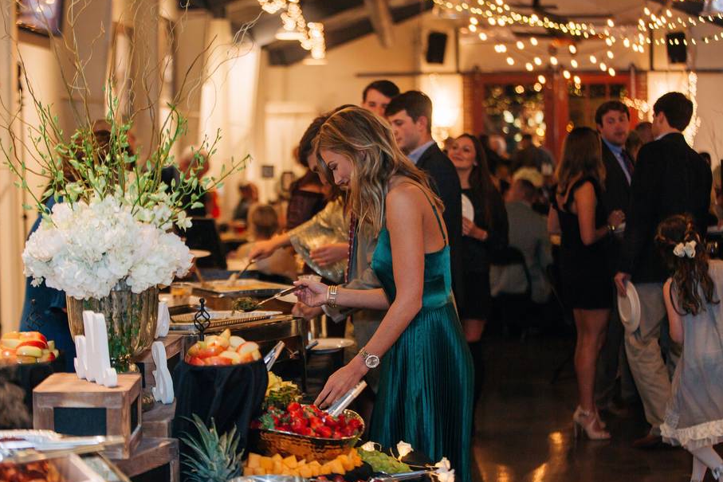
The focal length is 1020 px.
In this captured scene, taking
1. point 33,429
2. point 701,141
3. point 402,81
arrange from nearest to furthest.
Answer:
point 33,429
point 701,141
point 402,81

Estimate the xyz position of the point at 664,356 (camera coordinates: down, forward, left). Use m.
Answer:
(0.66, 5.83, -1.73)

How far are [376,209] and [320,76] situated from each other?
53.0ft

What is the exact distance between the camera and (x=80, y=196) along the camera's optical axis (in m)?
2.55

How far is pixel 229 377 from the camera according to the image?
2.27 metres

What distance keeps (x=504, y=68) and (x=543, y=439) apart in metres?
13.2

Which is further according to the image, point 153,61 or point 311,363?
point 153,61

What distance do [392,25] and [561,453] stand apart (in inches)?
526

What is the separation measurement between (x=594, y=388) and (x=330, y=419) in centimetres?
328

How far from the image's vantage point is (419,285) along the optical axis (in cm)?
279

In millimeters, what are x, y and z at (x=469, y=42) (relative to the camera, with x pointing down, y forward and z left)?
(-3500, 17962, -1897)

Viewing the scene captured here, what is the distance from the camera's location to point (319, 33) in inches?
507

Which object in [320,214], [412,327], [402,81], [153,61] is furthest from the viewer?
[402,81]

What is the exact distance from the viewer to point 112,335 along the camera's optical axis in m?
2.22

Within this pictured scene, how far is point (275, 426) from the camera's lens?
236cm

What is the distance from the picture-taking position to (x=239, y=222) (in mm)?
12669

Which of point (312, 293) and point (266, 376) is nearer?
point (266, 376)

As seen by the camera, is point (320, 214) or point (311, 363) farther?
point (320, 214)

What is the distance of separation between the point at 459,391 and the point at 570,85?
1536 centimetres

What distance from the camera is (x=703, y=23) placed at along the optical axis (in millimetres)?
5842

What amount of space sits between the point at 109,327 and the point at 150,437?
10.6 inches

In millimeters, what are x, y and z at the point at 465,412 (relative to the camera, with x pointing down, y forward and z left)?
(504, 2991, -307)

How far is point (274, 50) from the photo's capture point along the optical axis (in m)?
18.4
